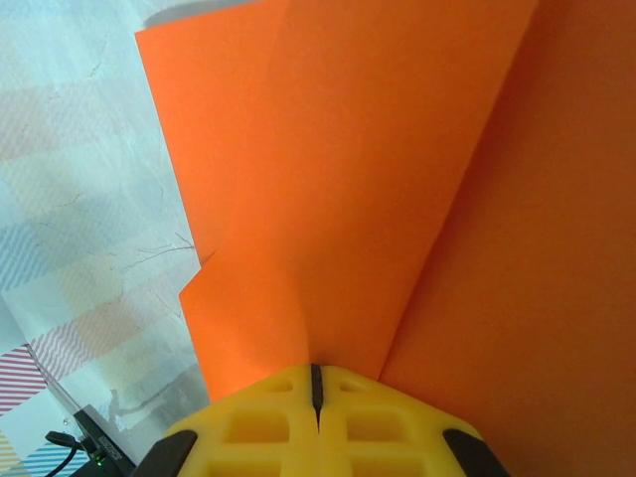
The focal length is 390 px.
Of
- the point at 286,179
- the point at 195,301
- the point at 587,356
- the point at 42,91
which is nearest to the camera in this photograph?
the point at 587,356

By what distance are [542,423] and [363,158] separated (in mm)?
51

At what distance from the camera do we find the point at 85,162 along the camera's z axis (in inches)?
5.32

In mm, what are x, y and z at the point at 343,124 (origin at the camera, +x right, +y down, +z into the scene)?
(5, -18, 62)

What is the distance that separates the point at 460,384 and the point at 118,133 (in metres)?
0.107

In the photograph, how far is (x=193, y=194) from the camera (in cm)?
9.8

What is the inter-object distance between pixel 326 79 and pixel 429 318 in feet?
0.139

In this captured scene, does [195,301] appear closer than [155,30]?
No

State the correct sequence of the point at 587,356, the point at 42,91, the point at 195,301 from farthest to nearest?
the point at 42,91 → the point at 195,301 → the point at 587,356

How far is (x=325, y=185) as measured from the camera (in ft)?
0.226

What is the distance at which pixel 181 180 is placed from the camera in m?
0.098

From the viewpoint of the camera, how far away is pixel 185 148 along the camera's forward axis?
0.092 metres

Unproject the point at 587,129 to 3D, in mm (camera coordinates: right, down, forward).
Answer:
(32, -13, 45)

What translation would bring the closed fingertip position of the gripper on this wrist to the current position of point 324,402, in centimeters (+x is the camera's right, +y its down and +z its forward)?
(0.1, -0.5, -2.2)

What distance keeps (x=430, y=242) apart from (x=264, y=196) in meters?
0.035

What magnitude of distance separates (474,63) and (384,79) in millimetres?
13

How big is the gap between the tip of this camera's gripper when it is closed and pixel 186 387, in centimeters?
9.6

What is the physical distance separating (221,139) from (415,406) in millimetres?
65

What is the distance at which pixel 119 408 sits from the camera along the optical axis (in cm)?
29.3

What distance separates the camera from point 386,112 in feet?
0.188

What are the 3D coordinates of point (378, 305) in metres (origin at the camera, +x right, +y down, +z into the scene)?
(0.012, 0.012, 0.071)

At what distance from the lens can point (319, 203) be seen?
71 millimetres

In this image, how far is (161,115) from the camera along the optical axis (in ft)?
0.301

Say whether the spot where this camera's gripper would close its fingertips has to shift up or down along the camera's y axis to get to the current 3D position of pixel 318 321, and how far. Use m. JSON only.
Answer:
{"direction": "up", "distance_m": 0.018}

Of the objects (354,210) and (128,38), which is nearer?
(354,210)

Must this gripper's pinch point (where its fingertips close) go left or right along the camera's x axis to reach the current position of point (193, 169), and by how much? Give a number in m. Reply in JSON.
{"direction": "left", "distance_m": 0.030}

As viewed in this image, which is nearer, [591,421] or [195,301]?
[591,421]
